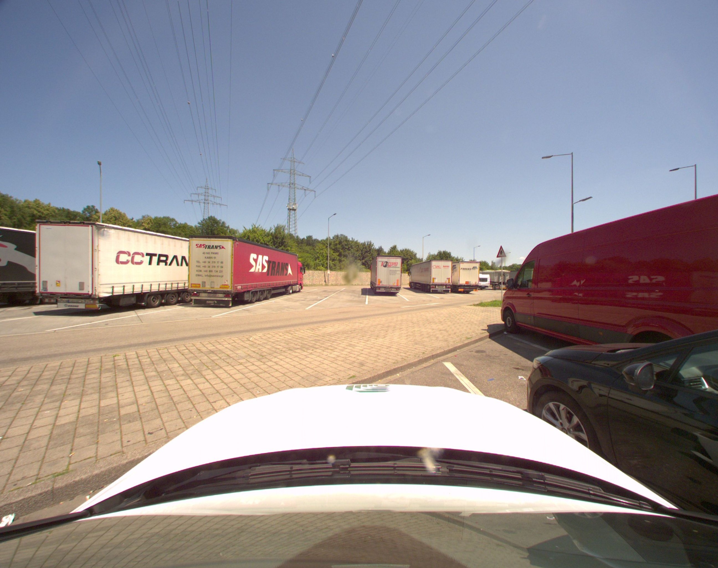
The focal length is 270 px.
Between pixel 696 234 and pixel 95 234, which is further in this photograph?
pixel 95 234

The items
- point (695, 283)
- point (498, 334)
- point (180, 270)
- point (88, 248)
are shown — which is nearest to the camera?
point (695, 283)

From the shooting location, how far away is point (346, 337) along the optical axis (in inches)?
267

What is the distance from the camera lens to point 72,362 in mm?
4578

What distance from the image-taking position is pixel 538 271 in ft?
21.7

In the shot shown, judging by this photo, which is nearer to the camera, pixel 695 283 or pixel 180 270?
pixel 695 283

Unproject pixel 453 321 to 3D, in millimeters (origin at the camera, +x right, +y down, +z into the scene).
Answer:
(3153, 1355, 9440)

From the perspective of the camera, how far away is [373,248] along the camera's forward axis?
6354 centimetres

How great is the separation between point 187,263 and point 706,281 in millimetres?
17908

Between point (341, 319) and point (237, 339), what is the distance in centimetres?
488

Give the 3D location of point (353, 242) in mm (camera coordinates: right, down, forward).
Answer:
(-2430, -8660, 59646)

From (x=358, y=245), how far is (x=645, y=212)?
5639 cm

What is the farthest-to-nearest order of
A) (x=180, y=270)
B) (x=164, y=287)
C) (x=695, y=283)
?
1. (x=180, y=270)
2. (x=164, y=287)
3. (x=695, y=283)

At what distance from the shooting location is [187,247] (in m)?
14.8

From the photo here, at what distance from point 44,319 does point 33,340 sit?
18.2ft

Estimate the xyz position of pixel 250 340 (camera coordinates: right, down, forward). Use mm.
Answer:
(-2710, 1370, 6393)

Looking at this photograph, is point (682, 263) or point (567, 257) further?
point (567, 257)

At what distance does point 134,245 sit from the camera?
13.2 metres

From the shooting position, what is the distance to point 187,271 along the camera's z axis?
1475 cm

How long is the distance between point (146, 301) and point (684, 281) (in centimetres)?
1900

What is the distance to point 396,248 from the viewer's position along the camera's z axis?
70335 millimetres

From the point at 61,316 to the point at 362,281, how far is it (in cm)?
4509

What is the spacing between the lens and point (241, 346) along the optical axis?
231 inches
